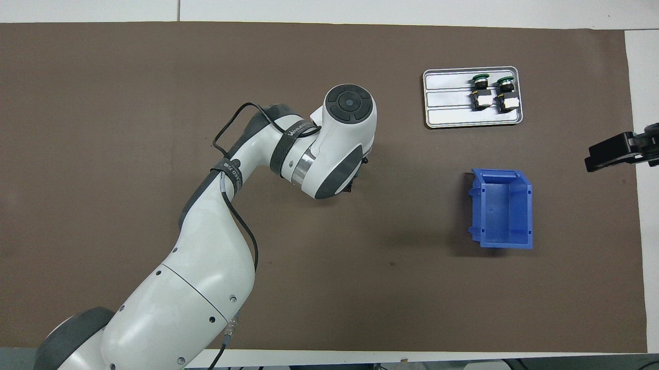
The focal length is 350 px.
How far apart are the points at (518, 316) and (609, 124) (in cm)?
51.9
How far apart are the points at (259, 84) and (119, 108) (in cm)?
34.9
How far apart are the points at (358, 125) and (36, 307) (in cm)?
86.8
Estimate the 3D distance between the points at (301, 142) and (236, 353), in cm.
56.8
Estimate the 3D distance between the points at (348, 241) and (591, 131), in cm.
65.8
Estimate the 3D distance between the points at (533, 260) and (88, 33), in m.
1.224
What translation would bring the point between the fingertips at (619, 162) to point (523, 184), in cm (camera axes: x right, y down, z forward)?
1.7, 3.1, 28.5
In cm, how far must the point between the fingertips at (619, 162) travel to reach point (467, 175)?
35.1
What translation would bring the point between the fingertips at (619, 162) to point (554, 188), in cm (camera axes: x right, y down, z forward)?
11.9, 4.0, 33.7
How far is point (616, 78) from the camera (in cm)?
88.0
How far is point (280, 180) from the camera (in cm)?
85.0
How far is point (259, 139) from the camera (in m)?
0.531
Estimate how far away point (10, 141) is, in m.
0.857
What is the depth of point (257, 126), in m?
0.533
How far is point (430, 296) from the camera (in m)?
0.834
